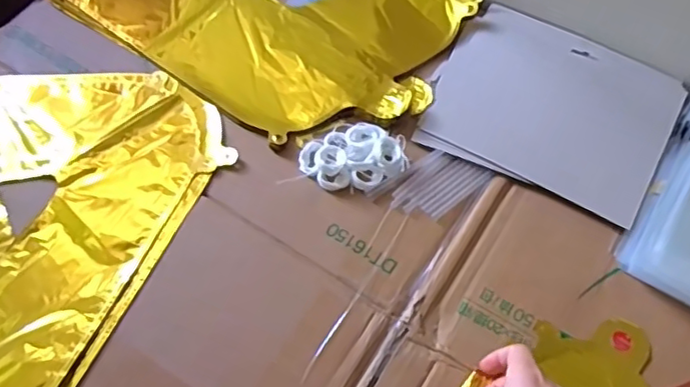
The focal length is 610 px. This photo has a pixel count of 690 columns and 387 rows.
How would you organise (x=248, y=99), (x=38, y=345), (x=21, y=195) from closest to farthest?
(x=38, y=345) → (x=21, y=195) → (x=248, y=99)

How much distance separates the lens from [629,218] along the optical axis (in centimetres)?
50.8

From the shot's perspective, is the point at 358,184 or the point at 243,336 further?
the point at 358,184

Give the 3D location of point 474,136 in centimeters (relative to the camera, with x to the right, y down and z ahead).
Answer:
(11.5, -5.0, 54.7)

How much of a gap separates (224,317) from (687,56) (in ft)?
1.773

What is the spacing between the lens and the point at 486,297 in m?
0.477

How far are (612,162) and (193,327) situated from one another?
0.383m

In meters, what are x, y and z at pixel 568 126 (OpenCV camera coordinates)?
(0.203, -0.060, 0.563)

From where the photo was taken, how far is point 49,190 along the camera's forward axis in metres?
0.502

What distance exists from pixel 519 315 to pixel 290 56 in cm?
31.3

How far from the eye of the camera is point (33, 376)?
16.89 inches

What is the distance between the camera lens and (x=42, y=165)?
0.525 m

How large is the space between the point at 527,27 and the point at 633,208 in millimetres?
206

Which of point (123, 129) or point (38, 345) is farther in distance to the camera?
point (123, 129)

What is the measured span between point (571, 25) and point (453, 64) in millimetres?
181

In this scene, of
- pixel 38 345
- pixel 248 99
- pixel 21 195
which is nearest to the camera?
pixel 38 345

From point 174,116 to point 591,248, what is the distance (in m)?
0.376

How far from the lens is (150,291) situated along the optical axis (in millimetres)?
468

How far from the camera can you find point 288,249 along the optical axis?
1.615 feet

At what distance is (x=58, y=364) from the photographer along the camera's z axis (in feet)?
1.431

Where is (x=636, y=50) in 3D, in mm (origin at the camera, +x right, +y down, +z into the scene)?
(311, -151, 668)

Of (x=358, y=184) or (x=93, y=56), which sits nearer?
(x=358, y=184)

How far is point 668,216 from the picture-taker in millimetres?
502
